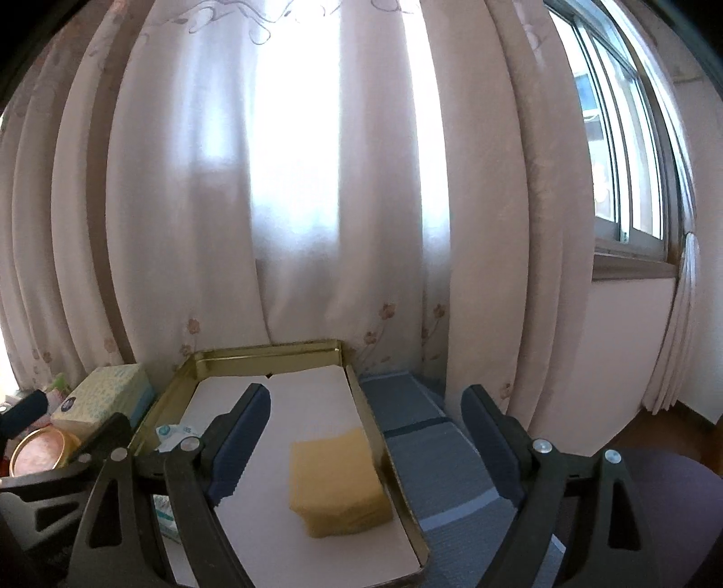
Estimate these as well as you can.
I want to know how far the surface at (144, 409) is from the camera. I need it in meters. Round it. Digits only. 0.25
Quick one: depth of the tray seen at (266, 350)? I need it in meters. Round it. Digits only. 0.33
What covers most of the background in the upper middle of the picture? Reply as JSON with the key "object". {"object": "curtain"}
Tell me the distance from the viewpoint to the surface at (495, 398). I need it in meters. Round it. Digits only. 0.23
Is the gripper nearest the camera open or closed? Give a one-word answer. Open
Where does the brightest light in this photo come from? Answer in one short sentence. The brightest light is daylight coming through the windows and curtains.
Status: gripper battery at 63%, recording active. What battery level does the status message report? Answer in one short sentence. The gripper battery is at 63%.
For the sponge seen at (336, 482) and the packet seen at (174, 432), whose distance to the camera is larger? packet
